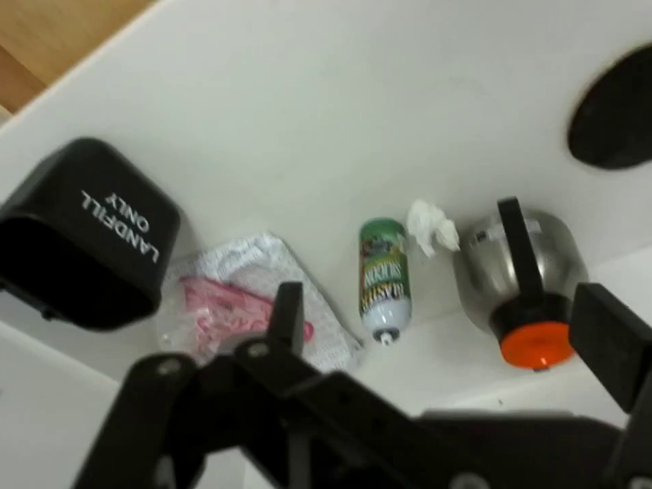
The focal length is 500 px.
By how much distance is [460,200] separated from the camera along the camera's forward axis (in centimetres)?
68.3

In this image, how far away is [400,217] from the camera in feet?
2.327

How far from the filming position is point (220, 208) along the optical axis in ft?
2.314

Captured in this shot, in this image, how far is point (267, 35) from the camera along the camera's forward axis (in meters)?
0.530

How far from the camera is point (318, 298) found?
79.0 cm

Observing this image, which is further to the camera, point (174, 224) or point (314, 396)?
point (174, 224)

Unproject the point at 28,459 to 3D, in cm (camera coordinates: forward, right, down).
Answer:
(65.7, -38.4, 27.9)

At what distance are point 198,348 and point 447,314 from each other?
1.358 feet

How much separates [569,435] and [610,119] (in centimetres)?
59.4

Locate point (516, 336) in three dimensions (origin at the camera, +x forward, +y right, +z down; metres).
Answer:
(0.594, 0.230, 0.111)

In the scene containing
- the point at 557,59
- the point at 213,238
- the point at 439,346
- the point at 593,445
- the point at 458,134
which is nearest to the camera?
the point at 593,445

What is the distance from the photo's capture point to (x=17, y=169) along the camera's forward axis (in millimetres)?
669

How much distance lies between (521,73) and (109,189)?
0.490 metres

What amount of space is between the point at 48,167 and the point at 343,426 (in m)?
0.587

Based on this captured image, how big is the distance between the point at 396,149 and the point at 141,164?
1.077 ft

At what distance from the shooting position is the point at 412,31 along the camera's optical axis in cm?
52.2

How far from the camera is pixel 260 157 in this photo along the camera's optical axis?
0.641m

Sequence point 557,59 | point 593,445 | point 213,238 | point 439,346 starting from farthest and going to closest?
point 439,346 > point 213,238 > point 557,59 > point 593,445

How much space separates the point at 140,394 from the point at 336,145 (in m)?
0.550

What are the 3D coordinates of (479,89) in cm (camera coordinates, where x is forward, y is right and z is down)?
(56.5, 17.6, -17.8)

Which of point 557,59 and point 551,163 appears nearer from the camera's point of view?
point 557,59

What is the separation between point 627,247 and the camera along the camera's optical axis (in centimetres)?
74.6

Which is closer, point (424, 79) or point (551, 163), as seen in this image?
point (424, 79)
